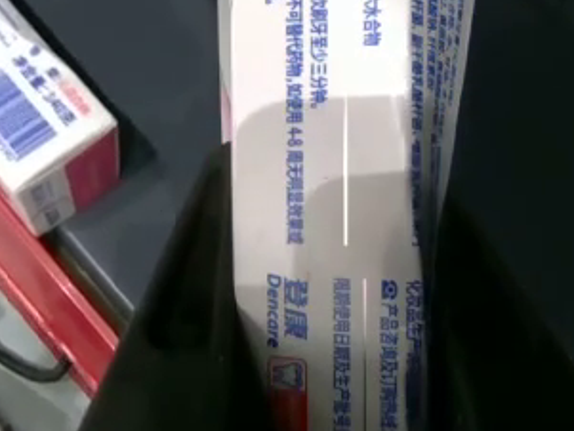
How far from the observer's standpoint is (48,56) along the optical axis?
0.218 metres

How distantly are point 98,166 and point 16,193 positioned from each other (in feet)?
0.130

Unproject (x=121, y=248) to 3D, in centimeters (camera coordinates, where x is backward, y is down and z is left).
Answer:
(-26.3, 1.4, 7.0)

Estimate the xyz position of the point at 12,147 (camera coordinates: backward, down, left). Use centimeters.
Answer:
(-20.6, -2.3, 9.2)

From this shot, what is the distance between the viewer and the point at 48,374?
3.503 ft

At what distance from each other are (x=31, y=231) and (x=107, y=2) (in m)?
0.121

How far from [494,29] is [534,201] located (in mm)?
98

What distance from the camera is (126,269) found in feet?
0.855

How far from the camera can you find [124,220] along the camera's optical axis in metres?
0.267

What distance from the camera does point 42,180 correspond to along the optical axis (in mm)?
209

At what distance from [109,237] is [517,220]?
0.642 feet

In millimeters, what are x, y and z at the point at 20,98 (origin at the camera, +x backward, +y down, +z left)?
(-211, -40, 92)

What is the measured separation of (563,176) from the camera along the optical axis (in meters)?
0.333

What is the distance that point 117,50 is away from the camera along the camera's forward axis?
292 millimetres

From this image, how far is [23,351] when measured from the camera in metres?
1.067

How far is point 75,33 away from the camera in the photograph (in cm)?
29.0
